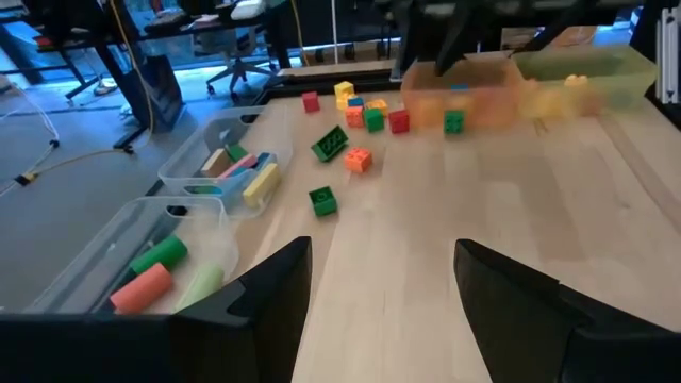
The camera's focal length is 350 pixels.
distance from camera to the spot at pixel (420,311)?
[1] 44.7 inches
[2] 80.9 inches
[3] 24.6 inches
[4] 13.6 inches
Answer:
[4]
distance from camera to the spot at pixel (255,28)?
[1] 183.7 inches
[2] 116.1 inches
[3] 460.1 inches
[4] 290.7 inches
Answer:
[2]
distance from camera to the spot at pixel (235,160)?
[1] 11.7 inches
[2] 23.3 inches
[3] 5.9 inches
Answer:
[2]
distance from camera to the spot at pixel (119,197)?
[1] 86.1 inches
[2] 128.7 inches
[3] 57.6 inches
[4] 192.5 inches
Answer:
[1]
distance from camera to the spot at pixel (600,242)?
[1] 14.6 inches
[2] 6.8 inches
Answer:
[1]
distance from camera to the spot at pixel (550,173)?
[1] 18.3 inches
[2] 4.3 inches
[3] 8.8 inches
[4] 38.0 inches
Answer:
[1]
